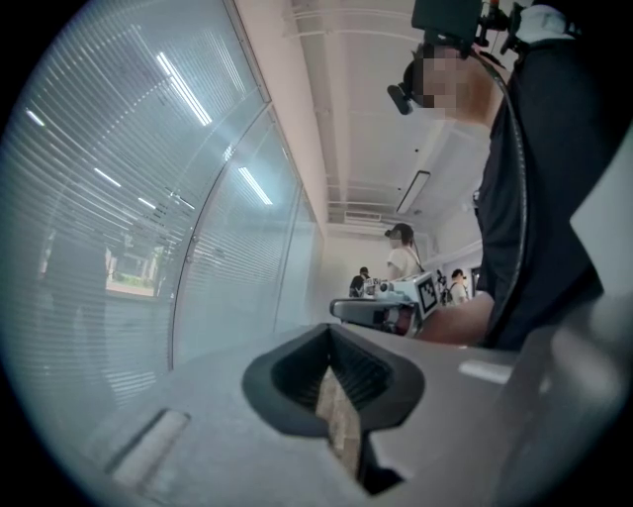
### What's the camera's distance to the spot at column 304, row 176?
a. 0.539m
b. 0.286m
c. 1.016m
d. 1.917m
d.

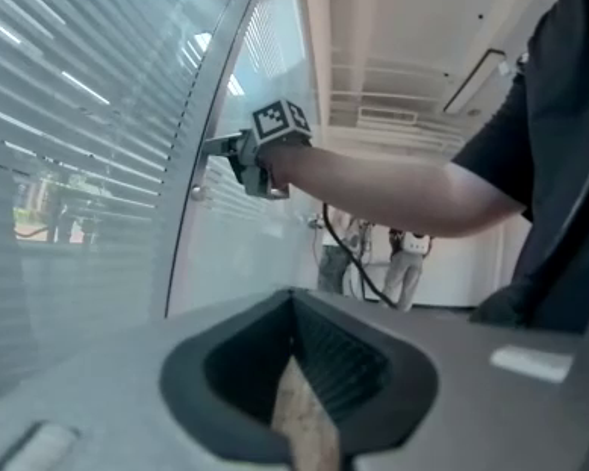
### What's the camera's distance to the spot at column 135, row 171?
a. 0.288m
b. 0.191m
a.

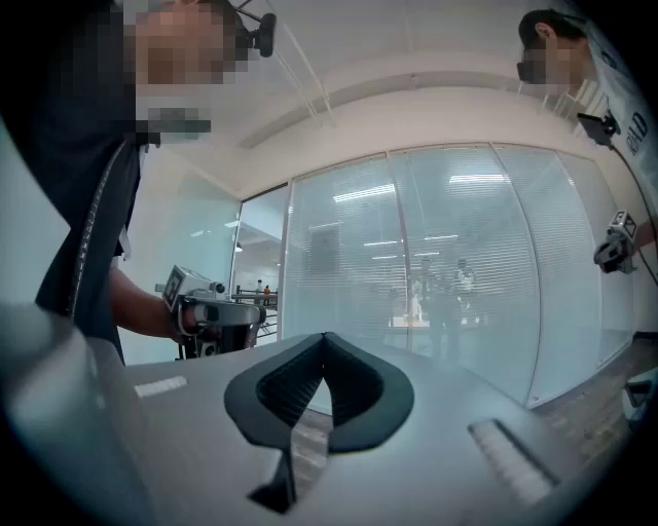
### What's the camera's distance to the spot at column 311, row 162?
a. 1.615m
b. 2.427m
a.

